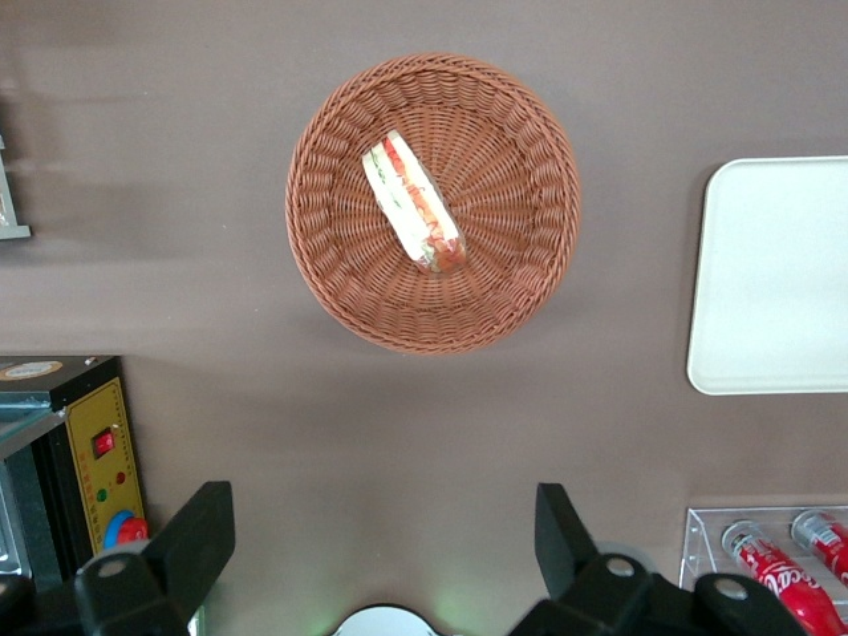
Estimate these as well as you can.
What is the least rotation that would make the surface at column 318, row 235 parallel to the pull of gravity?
30°
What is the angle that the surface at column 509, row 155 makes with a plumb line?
90°
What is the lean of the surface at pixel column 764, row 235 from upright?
90°
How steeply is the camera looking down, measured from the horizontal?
76°
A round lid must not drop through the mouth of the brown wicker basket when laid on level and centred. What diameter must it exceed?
273 mm
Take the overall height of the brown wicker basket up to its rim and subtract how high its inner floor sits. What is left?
45 mm
